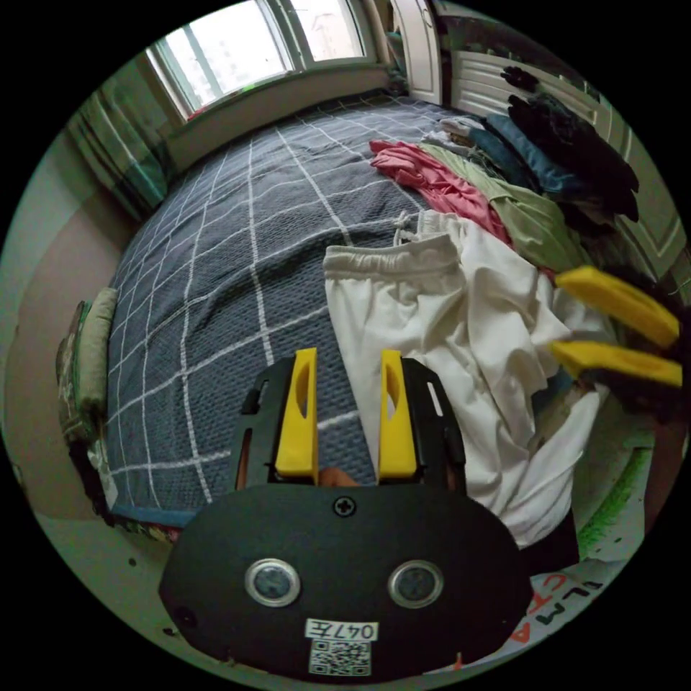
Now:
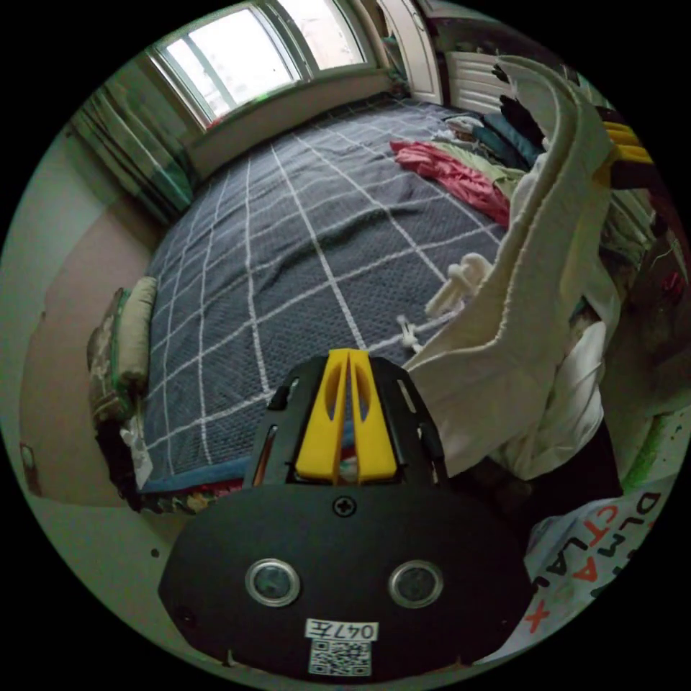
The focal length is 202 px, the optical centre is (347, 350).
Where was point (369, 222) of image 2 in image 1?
[321, 248]
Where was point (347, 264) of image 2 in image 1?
[284, 309]
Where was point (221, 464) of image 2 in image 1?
[168, 511]
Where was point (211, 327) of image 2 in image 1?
[152, 366]
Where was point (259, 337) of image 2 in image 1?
[188, 393]
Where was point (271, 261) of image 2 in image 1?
[208, 293]
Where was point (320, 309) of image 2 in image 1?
[247, 370]
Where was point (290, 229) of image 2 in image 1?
[234, 250]
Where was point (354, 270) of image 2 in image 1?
[291, 319]
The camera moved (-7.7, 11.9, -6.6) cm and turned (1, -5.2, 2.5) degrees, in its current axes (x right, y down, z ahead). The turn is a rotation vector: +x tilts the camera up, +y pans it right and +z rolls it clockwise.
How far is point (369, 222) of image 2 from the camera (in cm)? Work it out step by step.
In image 1: (321, 248)
Lens distortion: too large to triangulate
Depth by eye ≈ 41.8 cm
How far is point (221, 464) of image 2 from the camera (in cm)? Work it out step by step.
In image 1: (168, 511)
Lens distortion: too large to triangulate
Depth by eye ≈ 30.8 cm
